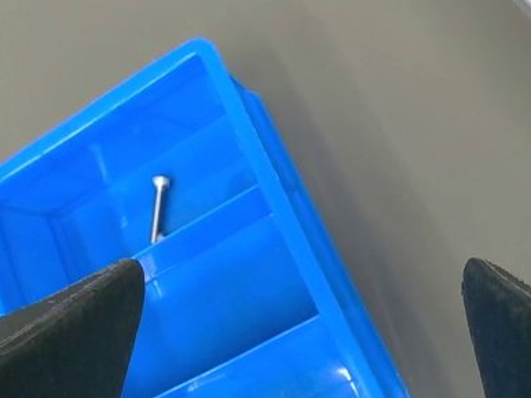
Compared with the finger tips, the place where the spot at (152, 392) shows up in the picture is lower.
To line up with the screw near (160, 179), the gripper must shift left.
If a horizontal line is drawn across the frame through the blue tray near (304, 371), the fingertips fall above it.
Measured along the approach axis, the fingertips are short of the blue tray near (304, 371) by 5.6 centimeters.
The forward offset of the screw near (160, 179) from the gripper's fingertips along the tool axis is 17.9 centimeters.
